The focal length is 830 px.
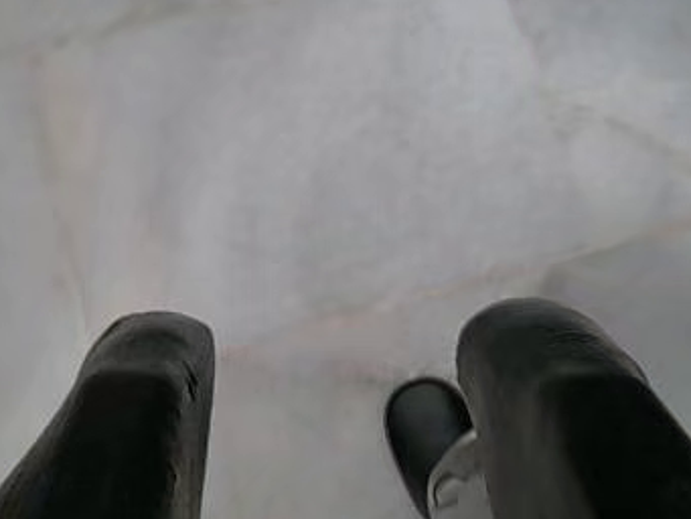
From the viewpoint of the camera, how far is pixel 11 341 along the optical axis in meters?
0.65

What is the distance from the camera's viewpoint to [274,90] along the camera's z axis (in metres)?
0.65

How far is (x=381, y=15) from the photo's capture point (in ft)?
2.11

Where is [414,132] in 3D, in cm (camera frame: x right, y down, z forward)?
(5.2, -9.7, 64.0)

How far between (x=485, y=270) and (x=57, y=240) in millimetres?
338

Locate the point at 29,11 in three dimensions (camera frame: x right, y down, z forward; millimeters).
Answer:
(-257, -202, 664)

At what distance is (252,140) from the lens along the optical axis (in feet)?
2.12

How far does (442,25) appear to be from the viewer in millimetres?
641

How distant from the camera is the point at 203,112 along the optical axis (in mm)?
650

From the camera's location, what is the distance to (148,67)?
2.144ft

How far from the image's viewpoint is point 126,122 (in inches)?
25.72

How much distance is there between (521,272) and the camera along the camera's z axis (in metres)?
0.63

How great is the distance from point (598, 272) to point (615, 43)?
0.17 metres

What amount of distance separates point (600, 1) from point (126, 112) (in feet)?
1.22

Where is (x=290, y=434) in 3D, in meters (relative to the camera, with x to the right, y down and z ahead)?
(-0.043, 0.136, 0.637)

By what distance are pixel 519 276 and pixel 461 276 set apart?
0.04 metres

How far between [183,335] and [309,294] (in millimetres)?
550

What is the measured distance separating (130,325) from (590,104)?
59.1 centimetres
